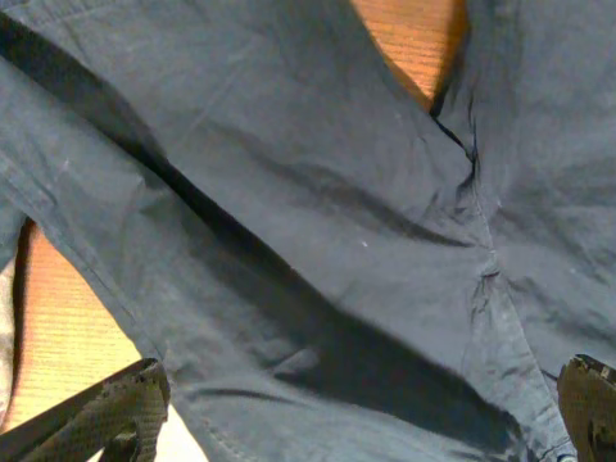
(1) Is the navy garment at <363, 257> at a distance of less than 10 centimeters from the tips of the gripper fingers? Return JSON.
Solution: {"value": false}
